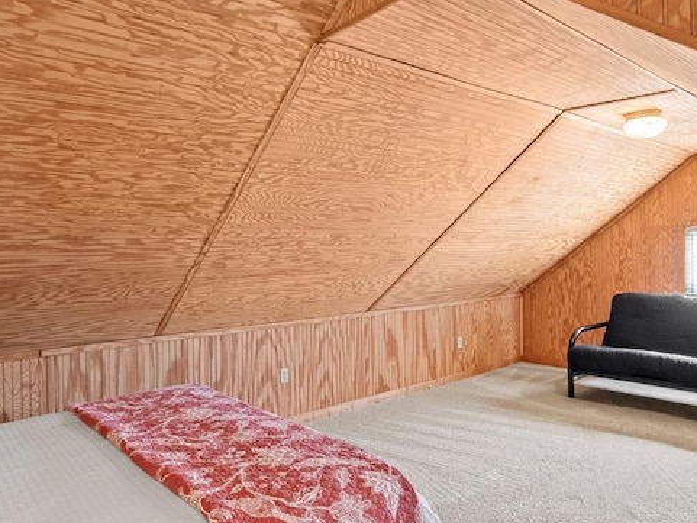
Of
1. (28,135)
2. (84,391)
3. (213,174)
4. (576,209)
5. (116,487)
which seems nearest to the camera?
(116,487)

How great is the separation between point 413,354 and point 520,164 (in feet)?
6.02

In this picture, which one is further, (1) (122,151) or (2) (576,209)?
(2) (576,209)

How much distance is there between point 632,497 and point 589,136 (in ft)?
6.86

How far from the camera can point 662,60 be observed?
1691 mm

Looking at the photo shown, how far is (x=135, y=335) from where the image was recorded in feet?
10.4

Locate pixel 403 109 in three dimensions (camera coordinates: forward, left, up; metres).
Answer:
(2.58, -0.25, 0.69)

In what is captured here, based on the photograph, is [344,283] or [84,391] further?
[344,283]

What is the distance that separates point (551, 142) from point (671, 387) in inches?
70.9

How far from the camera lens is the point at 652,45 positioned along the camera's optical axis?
4.89 ft

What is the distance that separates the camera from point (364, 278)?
12.5 ft

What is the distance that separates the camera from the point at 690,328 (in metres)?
3.97

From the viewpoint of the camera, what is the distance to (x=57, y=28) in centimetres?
165

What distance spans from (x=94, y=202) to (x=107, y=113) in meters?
0.44

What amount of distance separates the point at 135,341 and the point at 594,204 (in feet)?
11.7

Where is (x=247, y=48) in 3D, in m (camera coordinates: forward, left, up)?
(1.97, 0.35, 0.73)

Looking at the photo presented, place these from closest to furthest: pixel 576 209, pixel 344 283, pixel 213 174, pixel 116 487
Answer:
pixel 116 487 < pixel 213 174 < pixel 344 283 < pixel 576 209

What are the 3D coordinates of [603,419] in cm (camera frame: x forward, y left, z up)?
(370, -167, -104)

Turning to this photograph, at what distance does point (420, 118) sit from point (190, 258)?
130cm

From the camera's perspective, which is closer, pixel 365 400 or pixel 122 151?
pixel 122 151

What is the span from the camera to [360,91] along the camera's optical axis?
7.79 feet

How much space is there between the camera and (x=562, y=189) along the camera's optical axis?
4.03m

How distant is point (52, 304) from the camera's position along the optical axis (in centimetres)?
267
